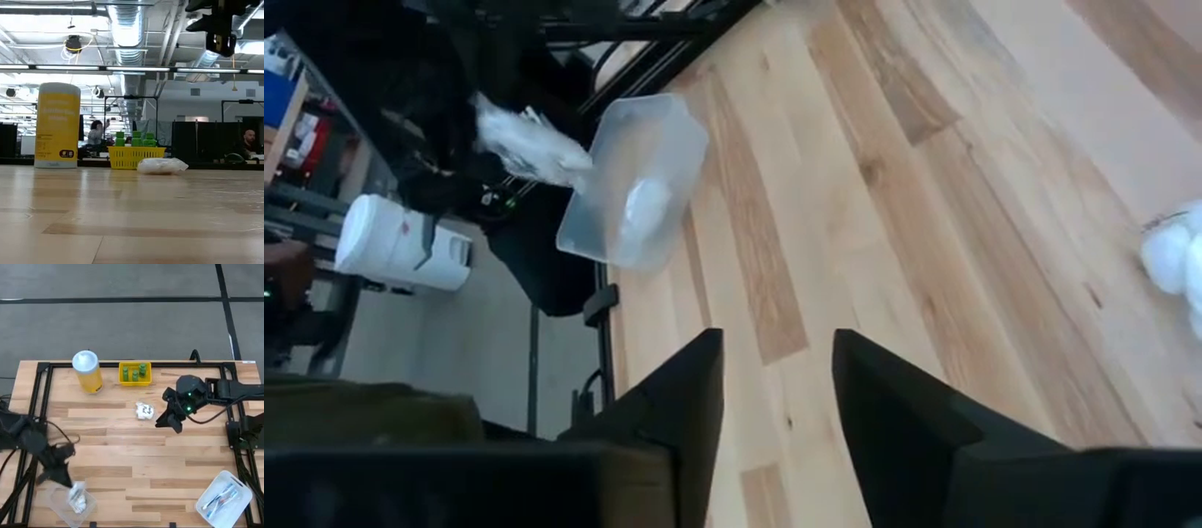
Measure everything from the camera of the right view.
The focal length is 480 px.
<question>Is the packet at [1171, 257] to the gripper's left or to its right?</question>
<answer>Right.</answer>
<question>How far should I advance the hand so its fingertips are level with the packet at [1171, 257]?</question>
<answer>121 millimetres.</answer>
